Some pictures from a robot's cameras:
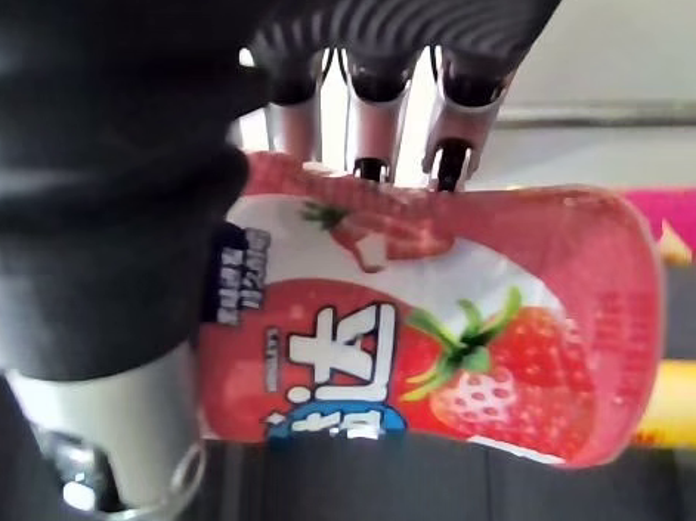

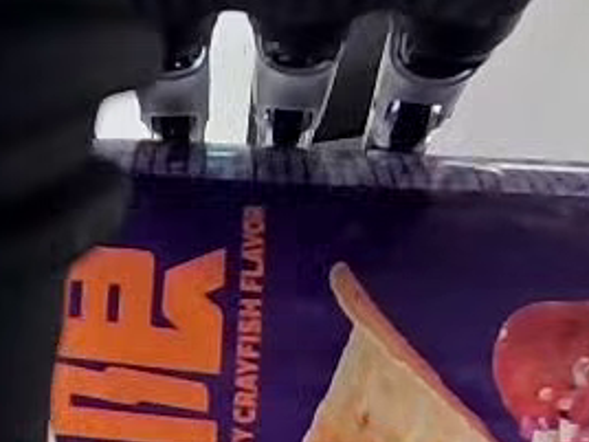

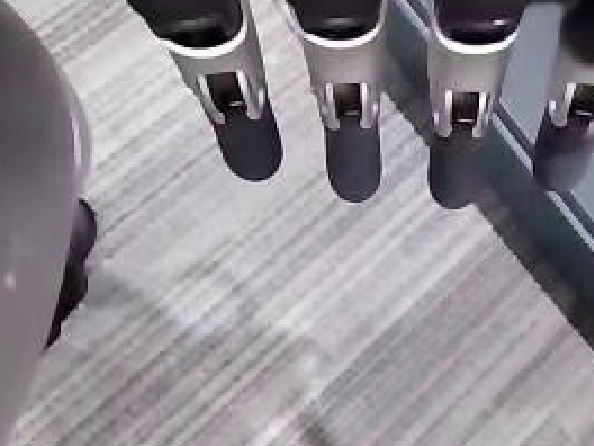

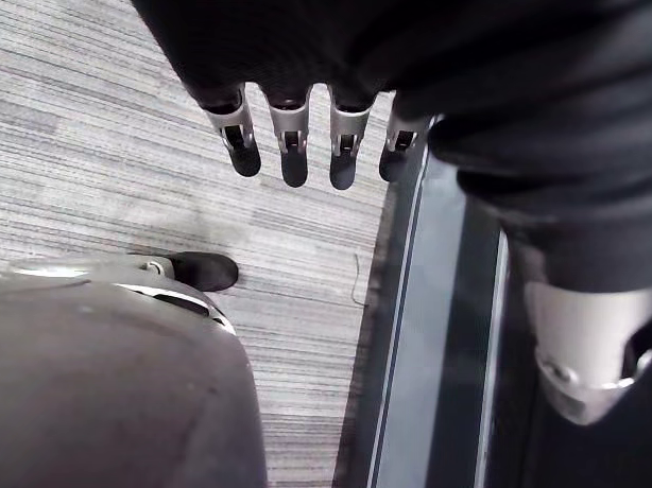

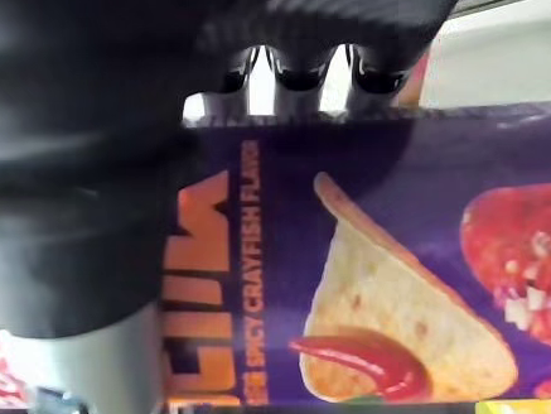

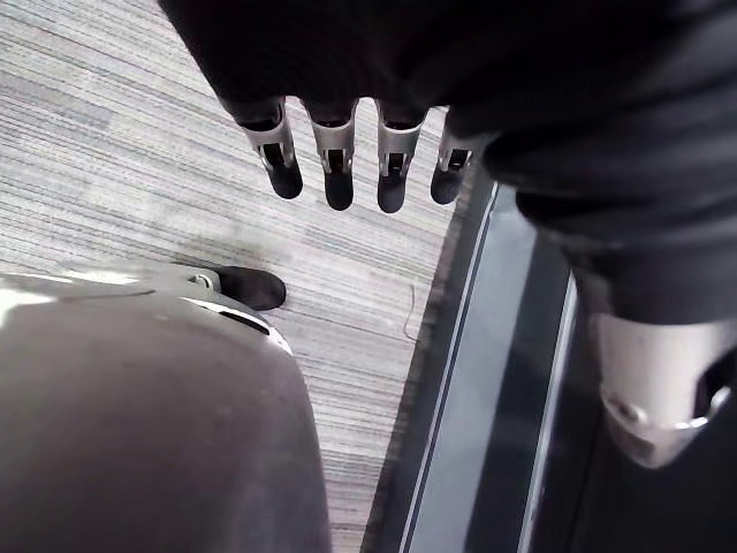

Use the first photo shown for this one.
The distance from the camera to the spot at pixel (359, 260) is 95 millimetres.
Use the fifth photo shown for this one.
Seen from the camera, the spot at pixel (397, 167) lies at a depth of 85 millimetres.
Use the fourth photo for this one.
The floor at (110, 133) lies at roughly 533 millimetres from the camera.
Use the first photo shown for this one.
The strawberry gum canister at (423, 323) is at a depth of 96 millimetres.
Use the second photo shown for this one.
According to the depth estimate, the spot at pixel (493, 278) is 121 millimetres from the camera.
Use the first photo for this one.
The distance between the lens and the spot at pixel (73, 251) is 49 millimetres.
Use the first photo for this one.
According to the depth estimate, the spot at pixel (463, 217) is 101 millimetres from the camera.
